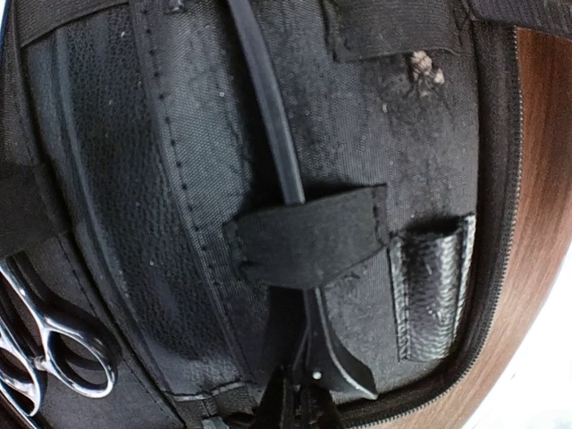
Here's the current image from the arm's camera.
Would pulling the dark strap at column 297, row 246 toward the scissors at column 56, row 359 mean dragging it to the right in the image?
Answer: no
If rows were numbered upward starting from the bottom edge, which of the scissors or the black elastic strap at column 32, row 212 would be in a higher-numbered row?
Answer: the black elastic strap
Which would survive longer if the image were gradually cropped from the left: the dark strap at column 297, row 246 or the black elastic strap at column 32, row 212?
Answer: the dark strap
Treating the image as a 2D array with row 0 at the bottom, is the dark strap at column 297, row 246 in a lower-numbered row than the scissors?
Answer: no
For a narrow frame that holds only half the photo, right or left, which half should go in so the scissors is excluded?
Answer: right
